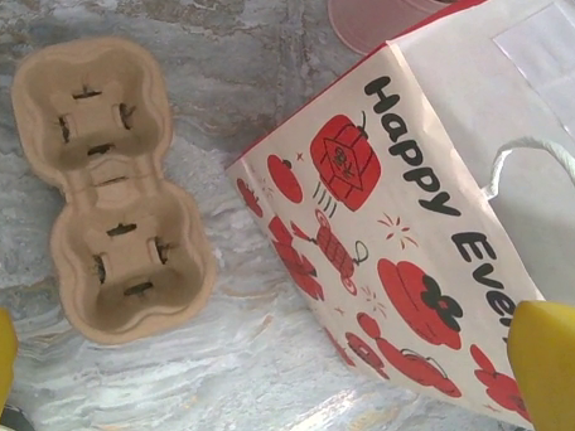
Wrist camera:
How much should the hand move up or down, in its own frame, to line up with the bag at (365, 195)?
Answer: 6.1 cm down
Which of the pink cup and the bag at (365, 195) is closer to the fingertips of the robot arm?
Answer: bag
